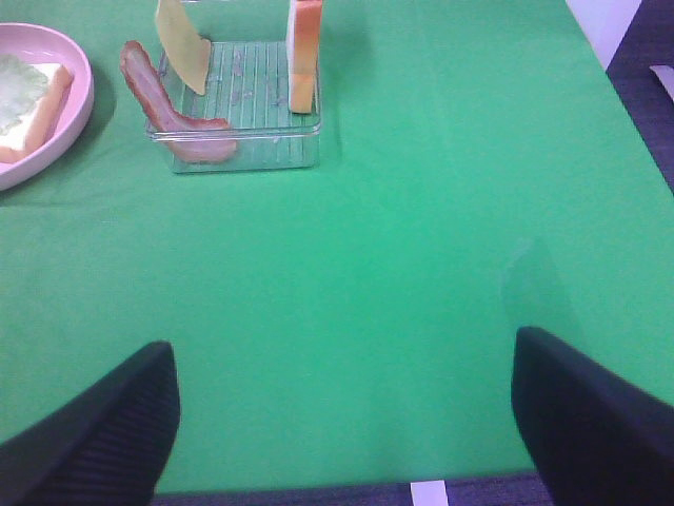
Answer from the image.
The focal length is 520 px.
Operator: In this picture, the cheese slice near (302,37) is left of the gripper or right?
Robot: Left
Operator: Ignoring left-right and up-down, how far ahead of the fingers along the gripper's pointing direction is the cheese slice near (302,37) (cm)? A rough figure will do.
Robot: 33 cm
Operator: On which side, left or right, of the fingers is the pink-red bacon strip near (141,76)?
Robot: Left
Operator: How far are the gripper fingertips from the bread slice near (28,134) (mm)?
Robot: 415 mm
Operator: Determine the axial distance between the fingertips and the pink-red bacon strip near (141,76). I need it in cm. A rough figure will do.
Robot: 31 cm
